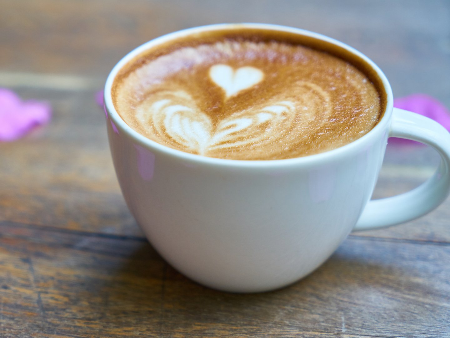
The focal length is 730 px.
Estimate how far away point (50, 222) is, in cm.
27.3
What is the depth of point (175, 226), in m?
0.217
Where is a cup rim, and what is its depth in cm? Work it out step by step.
Location: (243, 162)
Edge pixels: (104, 97), (392, 109)
Apparent span = √((392 − 104)² + (109 − 97)²) = 288 px
Real span ≈ 8.2 cm
Distance from the camera = focal length × real span / apparent span = 730 × 8.2 / 288 = 20.8 cm
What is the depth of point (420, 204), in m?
0.237
